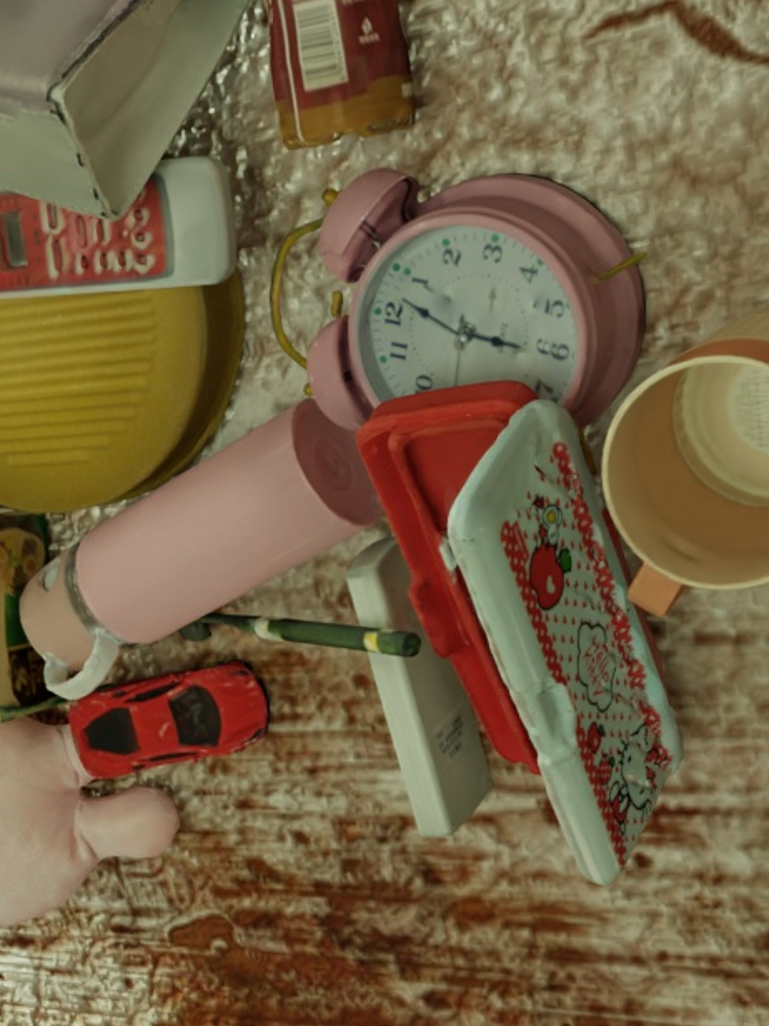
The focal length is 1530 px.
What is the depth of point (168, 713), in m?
0.776
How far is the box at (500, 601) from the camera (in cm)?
61.1
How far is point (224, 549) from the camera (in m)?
0.701
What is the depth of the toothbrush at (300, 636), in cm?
71.7
